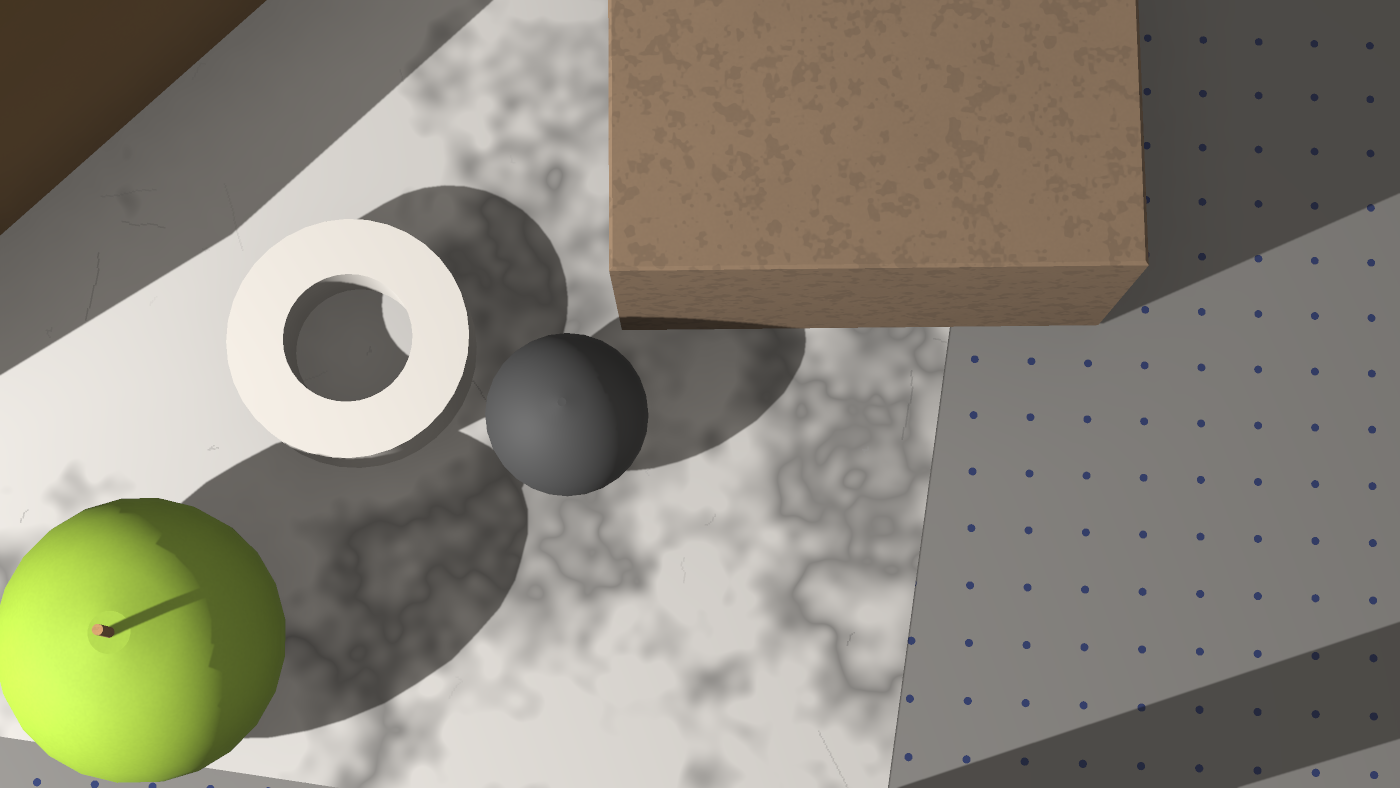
the ball at (566,414) depth from viewpoint (cm): 57
pixel (1326,403) depth from viewpoint (cm): 61
pixel (1052,86) distance from lens (cm): 54
pixel (144,549) distance from lens (cm): 54
depth to pixel (609,750) (cm): 59
pixel (632,274) observed depth (cm): 54
